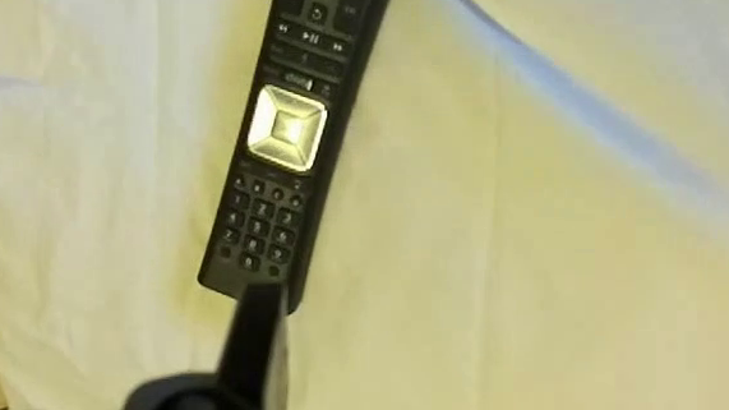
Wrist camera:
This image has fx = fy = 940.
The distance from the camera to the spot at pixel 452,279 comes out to 17 inches.
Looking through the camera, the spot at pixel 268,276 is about 17 inches away.
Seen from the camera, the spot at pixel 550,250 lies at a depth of 16 inches.
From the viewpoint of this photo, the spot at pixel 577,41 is 15 inches away.
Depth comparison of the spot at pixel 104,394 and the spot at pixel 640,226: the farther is the spot at pixel 104,394.
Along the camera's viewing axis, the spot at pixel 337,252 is 17 inches out.
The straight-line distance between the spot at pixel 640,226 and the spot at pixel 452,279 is 3 inches.
